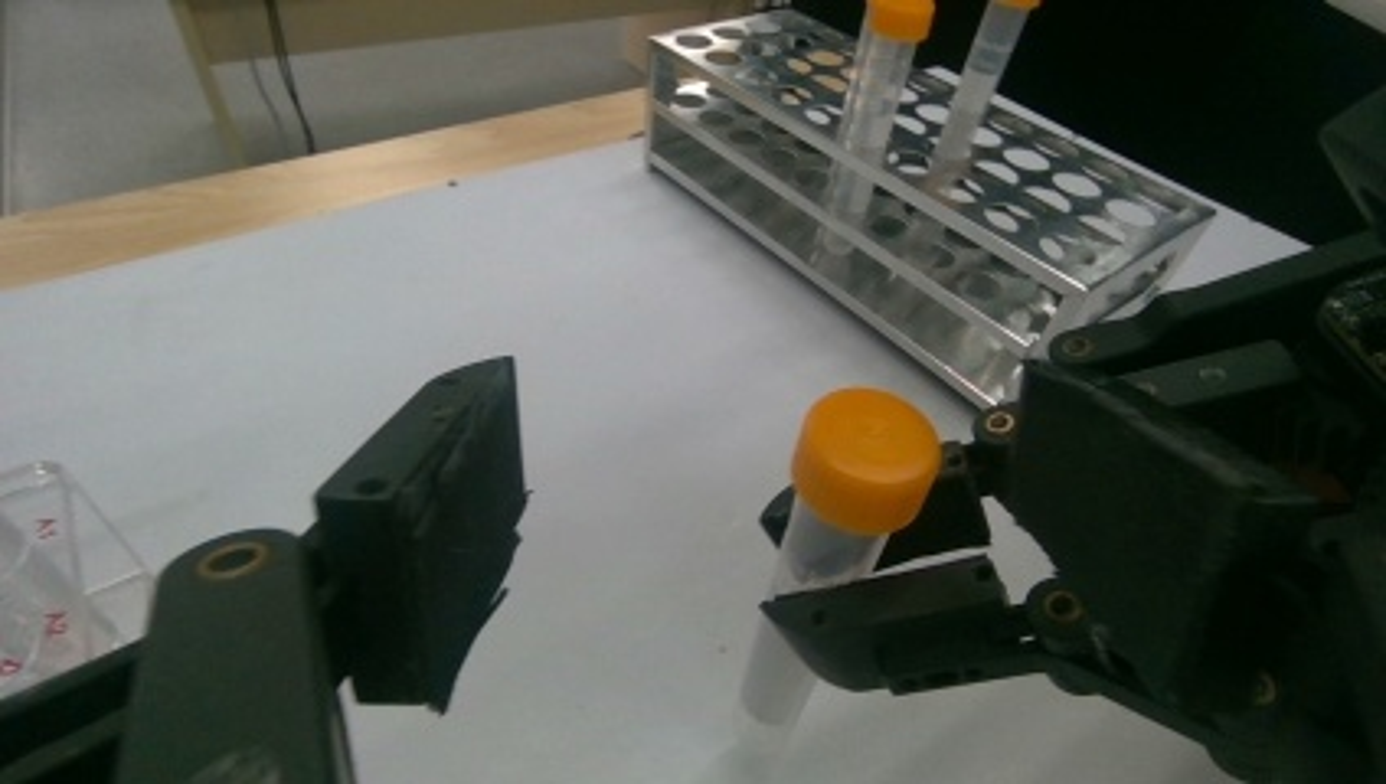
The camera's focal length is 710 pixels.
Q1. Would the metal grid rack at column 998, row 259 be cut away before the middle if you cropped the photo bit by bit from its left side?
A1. No

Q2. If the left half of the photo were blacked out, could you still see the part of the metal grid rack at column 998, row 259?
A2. Yes

